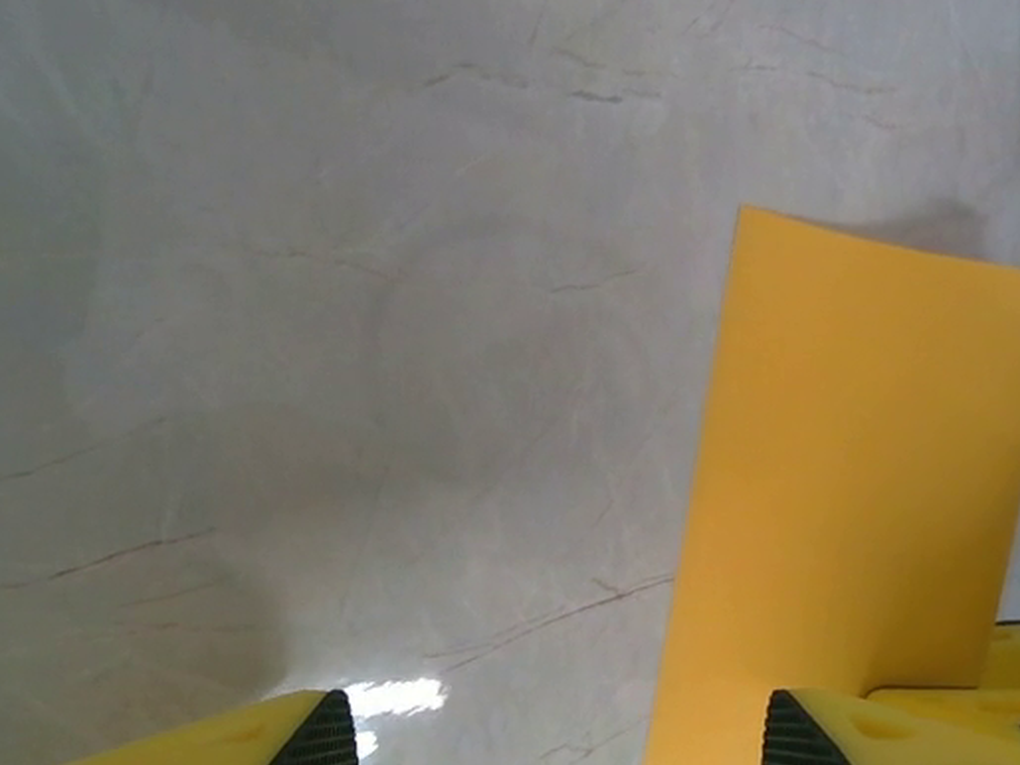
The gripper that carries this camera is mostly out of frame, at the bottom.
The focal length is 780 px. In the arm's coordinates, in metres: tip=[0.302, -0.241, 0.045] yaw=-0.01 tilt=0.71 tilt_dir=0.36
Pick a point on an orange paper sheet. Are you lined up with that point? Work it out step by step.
Orange paper sheet: at (882, 371)
Going straight down, the gripper lands at: (438, 644)
Gap right in the picture ≈ 0.104 m
Gap up in the picture ≈ 0.032 m
Picture right, in the arm's axes = (cos(yaw), sin(yaw)) = (cos(-0.01), sin(-0.01)) = (1.000, -0.010)
Picture up, in the arm's axes = (-sin(yaw), cos(yaw)) = (0.010, 1.000)
Move = gap right × picture right + gap up × picture up = 0.104 × (1.000, -0.010) + 0.032 × (0.010, 1.000) = (0.104, 0.031) m
New position = tip + move = (0.302, -0.241) + (0.104, 0.031) = (0.406, -0.210) m
Distance to move = √(0.104² + 0.031²) = 0.109 m
Lined up (within 0.02 m)? 0.109 ≥ 0.02, so no
